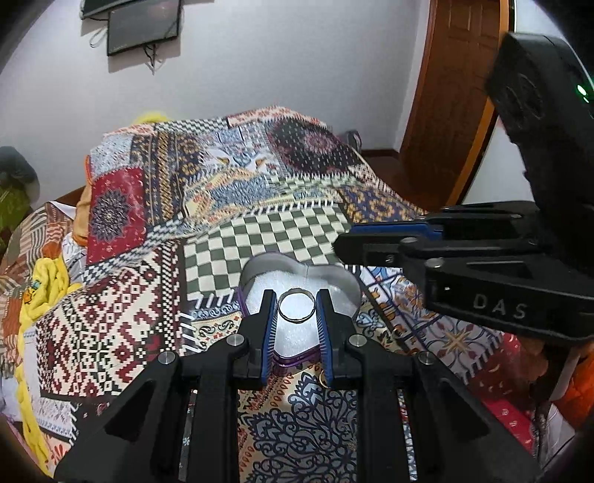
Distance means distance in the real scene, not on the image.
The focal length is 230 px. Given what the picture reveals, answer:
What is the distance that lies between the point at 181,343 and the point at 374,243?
6.68 inches

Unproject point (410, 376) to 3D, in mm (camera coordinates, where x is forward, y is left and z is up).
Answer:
(63, -40, -48)

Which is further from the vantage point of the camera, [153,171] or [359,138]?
[359,138]

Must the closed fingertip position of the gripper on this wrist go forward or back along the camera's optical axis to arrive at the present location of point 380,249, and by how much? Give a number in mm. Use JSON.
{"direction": "back", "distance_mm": 22}

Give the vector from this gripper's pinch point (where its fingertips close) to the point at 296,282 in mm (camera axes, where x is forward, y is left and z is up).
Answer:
(68, 1, -3)

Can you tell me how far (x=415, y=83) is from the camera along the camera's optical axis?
1.487 m

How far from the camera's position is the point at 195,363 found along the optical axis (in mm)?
68

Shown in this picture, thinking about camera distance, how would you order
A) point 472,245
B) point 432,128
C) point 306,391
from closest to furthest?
point 472,245 < point 306,391 < point 432,128

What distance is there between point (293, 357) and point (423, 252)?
10.2cm

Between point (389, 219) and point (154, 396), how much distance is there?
0.334 metres

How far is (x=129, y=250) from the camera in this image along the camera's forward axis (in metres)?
0.342

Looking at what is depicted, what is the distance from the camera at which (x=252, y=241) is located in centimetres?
24.5

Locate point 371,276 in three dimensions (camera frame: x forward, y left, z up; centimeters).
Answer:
(23.2, -7.9, -4.0)

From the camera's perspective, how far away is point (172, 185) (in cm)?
44.1

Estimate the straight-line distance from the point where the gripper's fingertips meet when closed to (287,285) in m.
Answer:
0.065

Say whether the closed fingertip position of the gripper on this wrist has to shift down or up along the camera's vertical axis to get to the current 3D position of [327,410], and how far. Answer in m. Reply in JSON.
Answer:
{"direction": "down", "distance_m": 0.085}

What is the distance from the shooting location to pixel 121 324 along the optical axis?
15.6 centimetres

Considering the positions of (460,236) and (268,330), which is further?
(460,236)

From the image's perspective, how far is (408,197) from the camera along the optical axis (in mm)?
1639

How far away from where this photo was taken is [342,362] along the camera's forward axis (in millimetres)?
72

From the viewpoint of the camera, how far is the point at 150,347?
0.153 meters

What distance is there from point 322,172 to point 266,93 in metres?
0.994

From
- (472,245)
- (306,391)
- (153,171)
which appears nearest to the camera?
(472,245)

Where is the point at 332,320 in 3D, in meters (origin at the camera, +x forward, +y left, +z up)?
(0.096, -0.015, -0.036)

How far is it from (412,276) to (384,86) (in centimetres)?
202.8

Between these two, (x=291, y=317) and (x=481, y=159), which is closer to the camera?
(x=291, y=317)

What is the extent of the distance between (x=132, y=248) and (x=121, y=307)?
0.780 feet
